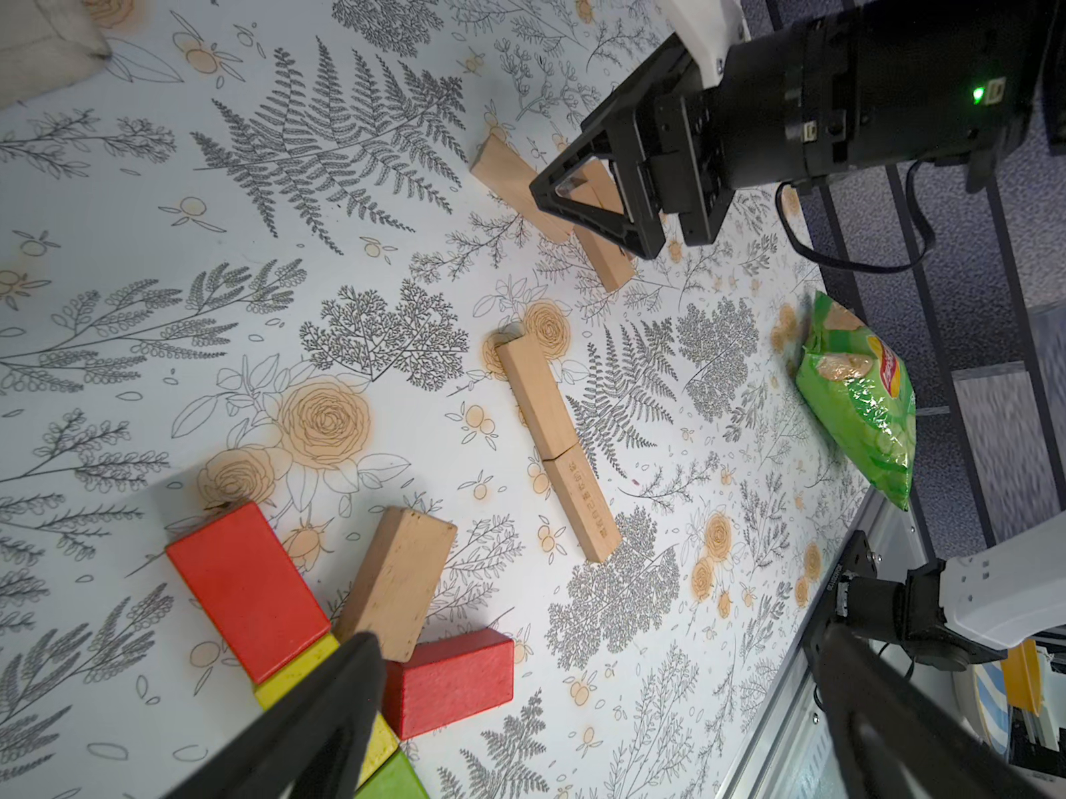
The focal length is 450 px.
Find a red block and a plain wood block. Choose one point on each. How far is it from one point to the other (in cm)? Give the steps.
Red block: pixel (234, 564), depth ≈ 17.0 cm
Plain wood block: pixel (407, 553), depth ≈ 21.0 cm
Gap across the image ≈ 5.0 cm
Depth gap = 21.0 − 17.0 = 4.0 cm
Total distance = √(gap across the image² + depth gap²) = √(5.0² + 4.0²) = 6.4 cm
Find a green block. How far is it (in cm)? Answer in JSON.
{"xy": [398, 770], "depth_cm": 19.5}
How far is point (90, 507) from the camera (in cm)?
16.8
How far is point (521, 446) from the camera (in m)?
0.290
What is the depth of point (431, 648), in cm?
22.9
